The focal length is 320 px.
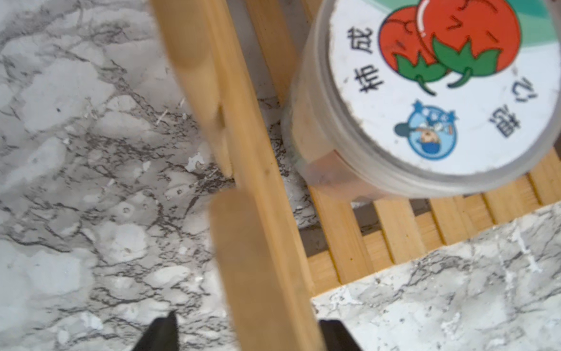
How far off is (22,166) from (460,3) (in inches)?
9.12

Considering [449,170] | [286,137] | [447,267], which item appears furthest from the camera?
[447,267]

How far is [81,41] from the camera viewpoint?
18.9 centimetres

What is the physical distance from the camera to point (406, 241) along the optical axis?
19.1 cm

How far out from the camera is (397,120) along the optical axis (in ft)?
0.329

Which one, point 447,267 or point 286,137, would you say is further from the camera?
point 447,267

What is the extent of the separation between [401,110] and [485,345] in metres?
0.181

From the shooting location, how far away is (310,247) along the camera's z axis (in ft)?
0.649

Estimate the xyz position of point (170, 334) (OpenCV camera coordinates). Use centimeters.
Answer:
(-3.4, 4.4, 9.7)

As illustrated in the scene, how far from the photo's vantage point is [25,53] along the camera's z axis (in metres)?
0.184

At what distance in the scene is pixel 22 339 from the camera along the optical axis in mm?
175

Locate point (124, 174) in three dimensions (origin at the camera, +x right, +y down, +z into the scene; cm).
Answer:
(-9.6, -0.1, 18.9)

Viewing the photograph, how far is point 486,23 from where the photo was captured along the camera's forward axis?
0.345 ft

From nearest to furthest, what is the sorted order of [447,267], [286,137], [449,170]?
[449,170], [286,137], [447,267]

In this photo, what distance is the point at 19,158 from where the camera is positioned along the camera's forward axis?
0.180m

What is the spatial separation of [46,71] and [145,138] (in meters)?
0.076

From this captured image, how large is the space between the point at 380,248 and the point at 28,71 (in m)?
0.237

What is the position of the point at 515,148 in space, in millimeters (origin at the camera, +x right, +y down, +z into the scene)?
(68, -8, 103)

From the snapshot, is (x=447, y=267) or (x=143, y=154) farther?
(x=447, y=267)

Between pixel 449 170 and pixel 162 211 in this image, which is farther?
pixel 162 211

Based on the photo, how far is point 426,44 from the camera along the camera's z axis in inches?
4.03

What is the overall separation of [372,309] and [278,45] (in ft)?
0.523
